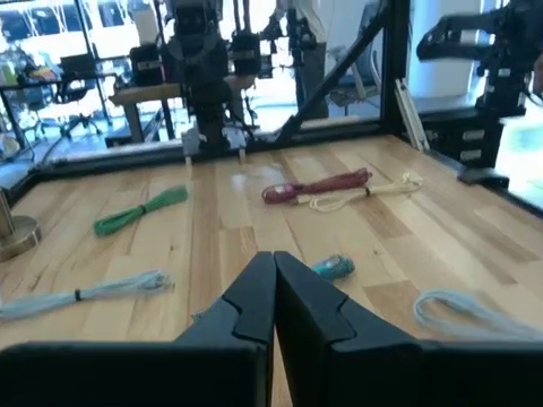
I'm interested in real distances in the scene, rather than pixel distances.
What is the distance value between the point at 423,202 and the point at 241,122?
0.394 m

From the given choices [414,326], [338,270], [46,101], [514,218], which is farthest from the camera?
[46,101]

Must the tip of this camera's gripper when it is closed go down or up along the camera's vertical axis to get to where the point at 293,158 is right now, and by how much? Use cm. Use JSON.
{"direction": "up", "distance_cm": 10.3}

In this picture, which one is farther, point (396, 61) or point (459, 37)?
point (459, 37)

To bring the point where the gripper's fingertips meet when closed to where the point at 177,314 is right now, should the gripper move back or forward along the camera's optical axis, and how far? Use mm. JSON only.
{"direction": "forward", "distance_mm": 222}

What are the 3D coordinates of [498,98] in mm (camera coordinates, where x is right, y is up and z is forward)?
(458, 212, 780)

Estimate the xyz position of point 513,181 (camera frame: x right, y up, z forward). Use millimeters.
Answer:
(332, 30, 531)

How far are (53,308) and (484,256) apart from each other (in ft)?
1.432

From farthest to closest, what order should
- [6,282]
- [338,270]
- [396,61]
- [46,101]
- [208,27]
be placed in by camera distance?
[46,101] → [396,61] → [208,27] → [6,282] → [338,270]

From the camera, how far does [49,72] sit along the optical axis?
3538 mm

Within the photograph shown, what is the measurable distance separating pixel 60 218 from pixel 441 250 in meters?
0.523

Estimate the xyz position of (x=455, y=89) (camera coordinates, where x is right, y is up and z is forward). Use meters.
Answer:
(2.015, 1.254, 4.208)

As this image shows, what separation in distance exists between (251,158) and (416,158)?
29.1cm

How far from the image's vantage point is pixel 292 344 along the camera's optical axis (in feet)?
0.268

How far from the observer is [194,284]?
372mm

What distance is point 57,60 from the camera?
358.3 cm

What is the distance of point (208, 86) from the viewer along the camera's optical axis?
0.673 m

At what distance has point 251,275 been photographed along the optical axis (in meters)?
0.087

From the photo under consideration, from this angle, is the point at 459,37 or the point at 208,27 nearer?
the point at 208,27

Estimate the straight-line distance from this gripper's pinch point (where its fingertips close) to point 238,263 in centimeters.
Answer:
29.4

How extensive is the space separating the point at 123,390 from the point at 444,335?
1.013ft

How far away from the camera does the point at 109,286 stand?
1.209 feet

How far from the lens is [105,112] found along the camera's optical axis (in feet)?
13.020

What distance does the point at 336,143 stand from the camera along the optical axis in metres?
0.750

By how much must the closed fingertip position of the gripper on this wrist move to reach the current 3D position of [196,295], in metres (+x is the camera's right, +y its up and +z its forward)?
(-0.075, -0.071, 0.245)

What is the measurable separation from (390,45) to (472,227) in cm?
41.7

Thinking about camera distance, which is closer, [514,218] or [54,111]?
[514,218]
